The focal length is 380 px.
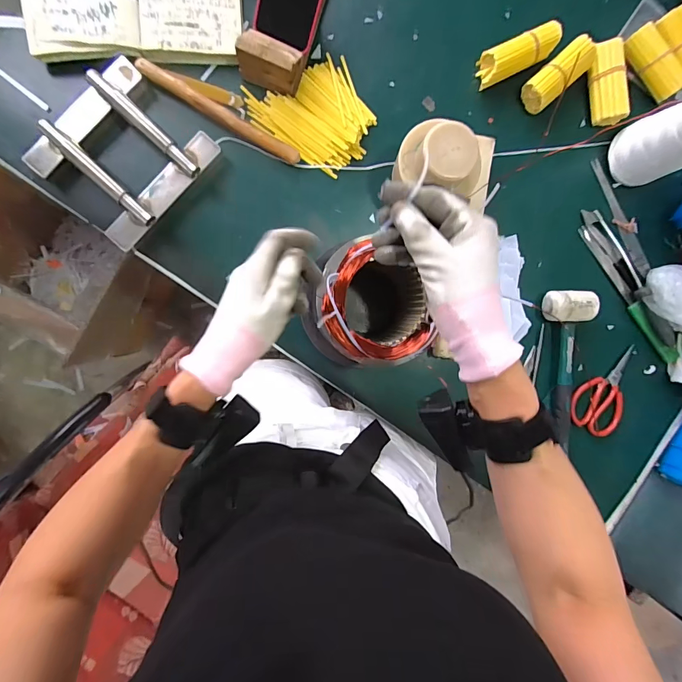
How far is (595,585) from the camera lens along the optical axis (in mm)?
267

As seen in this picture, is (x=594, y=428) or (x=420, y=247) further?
(x=594, y=428)

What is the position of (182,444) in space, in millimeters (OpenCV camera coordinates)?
(-129, 84, 309)

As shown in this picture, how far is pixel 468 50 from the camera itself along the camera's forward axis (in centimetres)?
57.3

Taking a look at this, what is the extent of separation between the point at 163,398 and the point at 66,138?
17.28 inches

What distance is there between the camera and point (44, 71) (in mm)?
536

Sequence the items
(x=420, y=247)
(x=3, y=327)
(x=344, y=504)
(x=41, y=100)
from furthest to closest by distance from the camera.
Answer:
(x=3, y=327)
(x=41, y=100)
(x=344, y=504)
(x=420, y=247)

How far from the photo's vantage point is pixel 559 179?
1.998 ft

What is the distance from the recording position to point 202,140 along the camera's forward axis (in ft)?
1.723

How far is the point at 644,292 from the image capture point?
59.6cm

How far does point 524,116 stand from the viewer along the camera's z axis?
0.591 metres

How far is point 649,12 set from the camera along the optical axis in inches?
23.18

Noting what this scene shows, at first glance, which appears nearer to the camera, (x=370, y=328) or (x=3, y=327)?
(x=370, y=328)

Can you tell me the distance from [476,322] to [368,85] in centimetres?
48.1

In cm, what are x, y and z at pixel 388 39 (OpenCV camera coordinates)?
(7.0, -45.1, 56.8)

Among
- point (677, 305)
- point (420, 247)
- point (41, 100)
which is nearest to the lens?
point (420, 247)

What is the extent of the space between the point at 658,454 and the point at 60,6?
3.646 ft

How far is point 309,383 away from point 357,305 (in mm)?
158

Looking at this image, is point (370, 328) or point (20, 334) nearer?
point (370, 328)

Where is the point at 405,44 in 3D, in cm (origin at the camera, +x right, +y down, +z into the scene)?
(9.7, -44.6, 57.1)

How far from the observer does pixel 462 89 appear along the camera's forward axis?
1.897 feet

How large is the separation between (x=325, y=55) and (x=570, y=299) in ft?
1.697

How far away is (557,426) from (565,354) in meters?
0.117
